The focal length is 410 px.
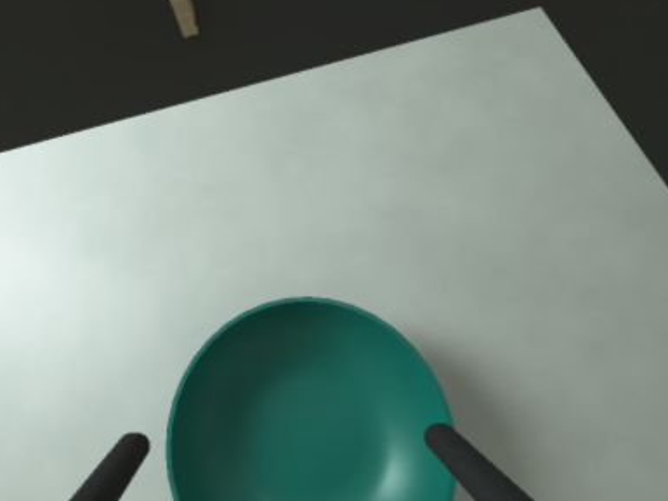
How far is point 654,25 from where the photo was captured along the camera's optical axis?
1282 mm

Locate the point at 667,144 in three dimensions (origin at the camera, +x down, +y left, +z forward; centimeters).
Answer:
(-24.3, -76.1, 112.3)

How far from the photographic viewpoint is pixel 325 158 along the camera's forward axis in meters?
0.340

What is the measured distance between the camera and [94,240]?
0.310 meters

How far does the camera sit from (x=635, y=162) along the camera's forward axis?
337 mm

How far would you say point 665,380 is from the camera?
0.274 meters

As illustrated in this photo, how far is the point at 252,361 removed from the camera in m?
0.261

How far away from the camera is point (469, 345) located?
0.280m

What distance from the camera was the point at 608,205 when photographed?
0.322 m

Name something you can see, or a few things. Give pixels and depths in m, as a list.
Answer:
- bowl [307, 442]: 0.249 m

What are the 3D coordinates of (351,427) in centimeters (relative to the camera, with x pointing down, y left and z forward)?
(11.0, -0.8, 25.4)

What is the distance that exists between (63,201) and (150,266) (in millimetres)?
108

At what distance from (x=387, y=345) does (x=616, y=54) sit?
1334 mm
